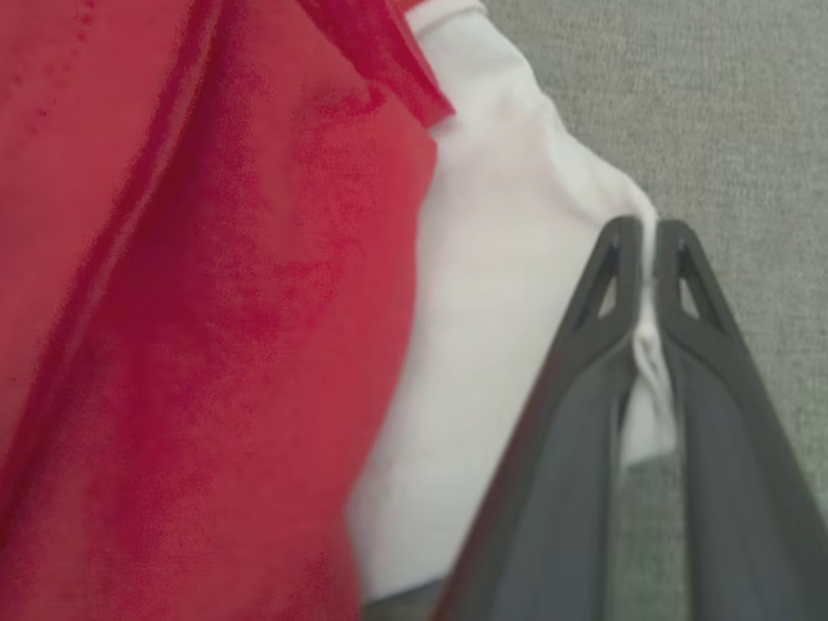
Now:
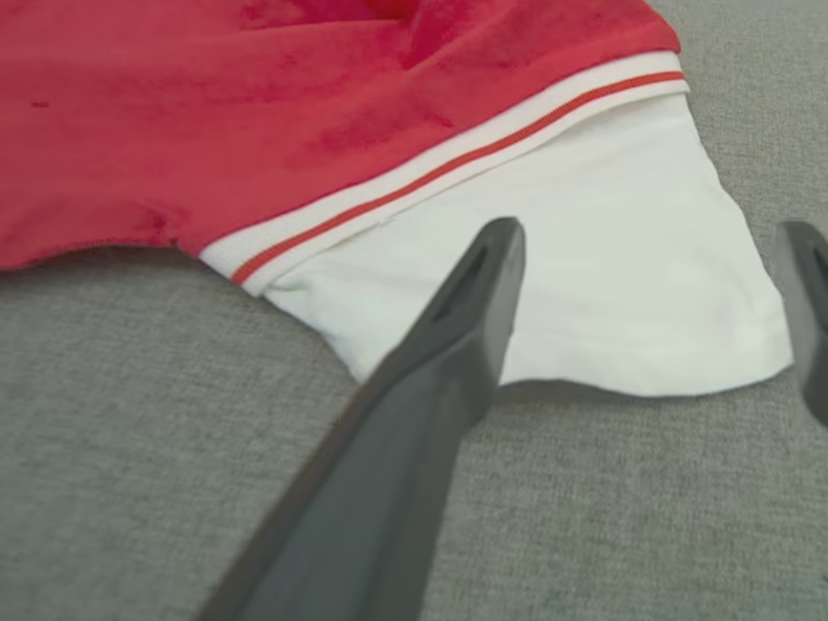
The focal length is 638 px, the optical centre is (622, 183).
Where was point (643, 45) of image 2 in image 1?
moved
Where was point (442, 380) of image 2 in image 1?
on the gripper
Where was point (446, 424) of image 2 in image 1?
on the gripper
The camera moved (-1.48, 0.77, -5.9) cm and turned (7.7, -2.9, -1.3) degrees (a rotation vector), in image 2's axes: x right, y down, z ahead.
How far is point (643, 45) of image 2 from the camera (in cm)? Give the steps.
Same point in image 1: it moved, so can't triangulate
Depth ≈ 23.3 cm
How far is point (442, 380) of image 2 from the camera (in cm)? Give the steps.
Same point in image 1: it moves with the camera, so can't triangulate
Depth ≈ 7.7 cm
